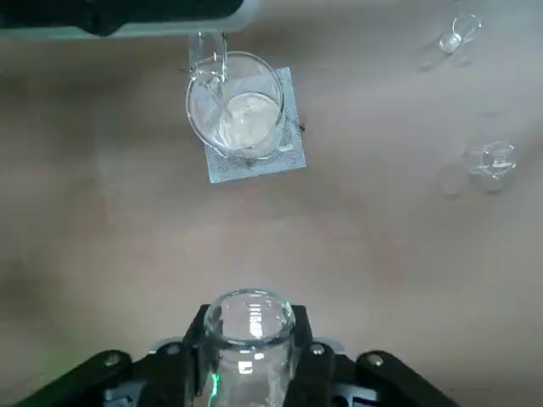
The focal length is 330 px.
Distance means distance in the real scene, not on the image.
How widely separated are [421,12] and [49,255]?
0.76 meters

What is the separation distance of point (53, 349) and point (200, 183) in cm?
42.8

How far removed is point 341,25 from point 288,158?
0.27 metres

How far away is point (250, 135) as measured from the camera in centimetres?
31.2

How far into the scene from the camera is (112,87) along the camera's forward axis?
1.854ft

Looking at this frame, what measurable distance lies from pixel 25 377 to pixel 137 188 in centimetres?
43.2

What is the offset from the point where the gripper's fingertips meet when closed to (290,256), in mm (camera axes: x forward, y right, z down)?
(404, 39, 33)

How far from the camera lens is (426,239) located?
0.54 meters

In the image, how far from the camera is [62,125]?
0.58 m

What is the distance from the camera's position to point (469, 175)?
0.52 m

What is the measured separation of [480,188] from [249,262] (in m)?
0.40

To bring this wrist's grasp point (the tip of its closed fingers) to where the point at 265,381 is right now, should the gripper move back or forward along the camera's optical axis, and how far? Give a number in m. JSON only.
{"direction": "back", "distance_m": 0.026}

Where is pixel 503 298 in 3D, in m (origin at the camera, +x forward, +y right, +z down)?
(0.532, 0.377, 0.154)

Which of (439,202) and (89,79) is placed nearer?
(439,202)

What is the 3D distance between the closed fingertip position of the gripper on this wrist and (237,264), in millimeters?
420

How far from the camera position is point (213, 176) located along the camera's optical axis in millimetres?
429

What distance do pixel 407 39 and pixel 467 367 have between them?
54.7 cm

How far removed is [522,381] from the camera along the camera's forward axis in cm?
53.9

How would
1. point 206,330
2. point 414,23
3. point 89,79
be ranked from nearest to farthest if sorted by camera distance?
point 206,330
point 414,23
point 89,79

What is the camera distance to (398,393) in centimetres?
8.6

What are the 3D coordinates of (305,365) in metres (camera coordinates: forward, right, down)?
(0.097, 0.010, 0.048)

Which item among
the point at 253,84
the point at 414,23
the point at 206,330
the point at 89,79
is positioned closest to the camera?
the point at 206,330

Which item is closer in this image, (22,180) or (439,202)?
(439,202)

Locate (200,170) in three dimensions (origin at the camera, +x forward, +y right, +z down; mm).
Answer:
(563, -123, -60)

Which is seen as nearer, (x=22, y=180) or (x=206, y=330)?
(x=206, y=330)

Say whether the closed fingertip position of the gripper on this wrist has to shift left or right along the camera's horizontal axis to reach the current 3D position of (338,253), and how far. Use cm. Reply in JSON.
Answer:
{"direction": "right", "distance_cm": 11.8}

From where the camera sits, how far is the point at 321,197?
0.55m
